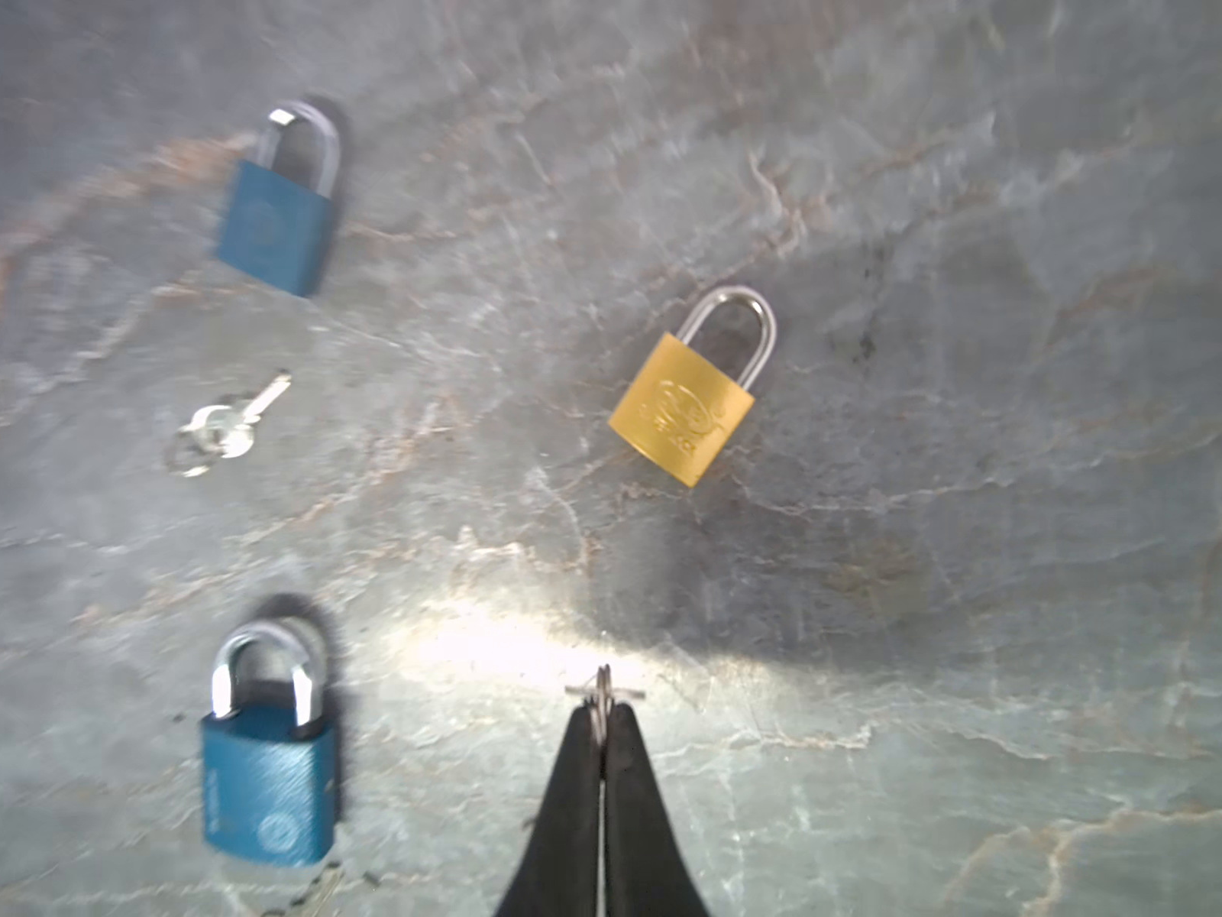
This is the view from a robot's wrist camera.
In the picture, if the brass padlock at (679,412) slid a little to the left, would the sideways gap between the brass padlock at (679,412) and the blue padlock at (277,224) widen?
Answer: no
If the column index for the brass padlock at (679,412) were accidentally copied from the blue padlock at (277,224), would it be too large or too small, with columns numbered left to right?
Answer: too small
